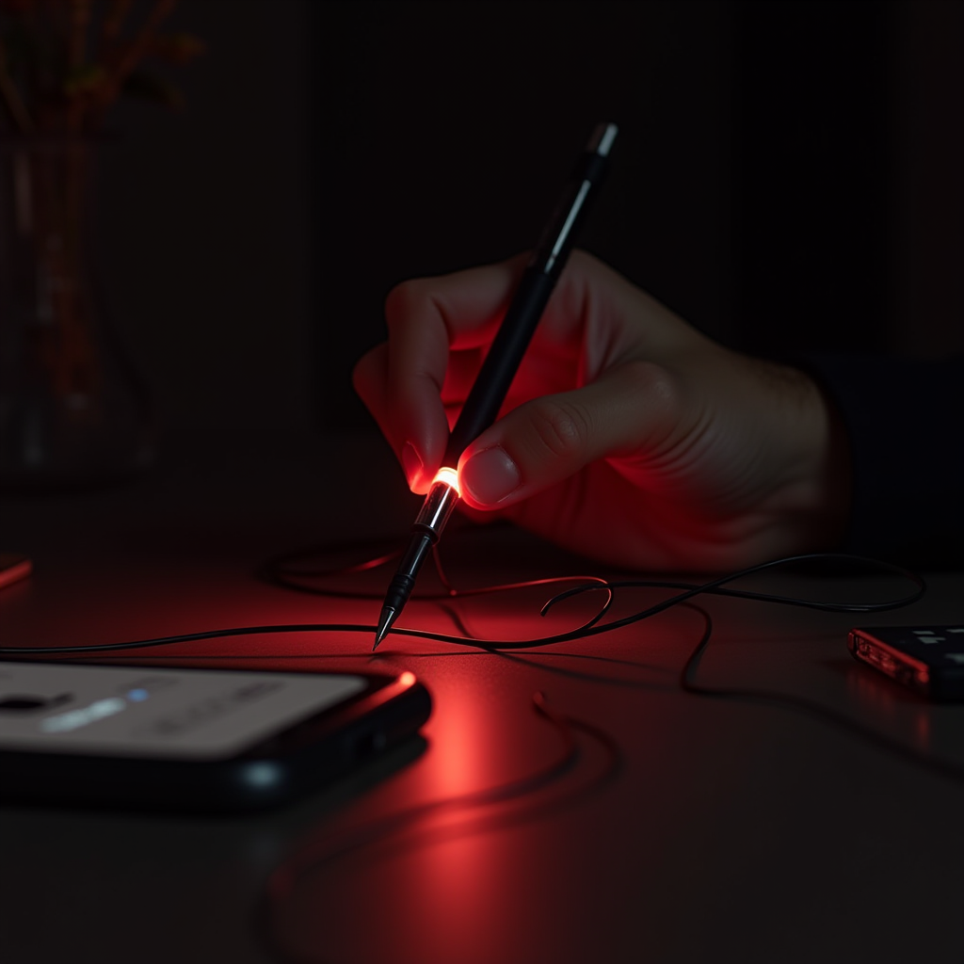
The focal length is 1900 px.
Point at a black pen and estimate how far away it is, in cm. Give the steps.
Position in the image: (499, 366)
Edges: (372, 648), (611, 123)
Span in pixels = √((611 - 372)² + (648 - 123)²) = 577 px
Real span ≈ 14.8 cm
Distance = focal length × real span / span in pixels = 1900 × 14.8 / 577 = 48.7 cm
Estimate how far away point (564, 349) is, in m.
0.53
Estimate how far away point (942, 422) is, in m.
0.52
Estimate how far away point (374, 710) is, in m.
0.34
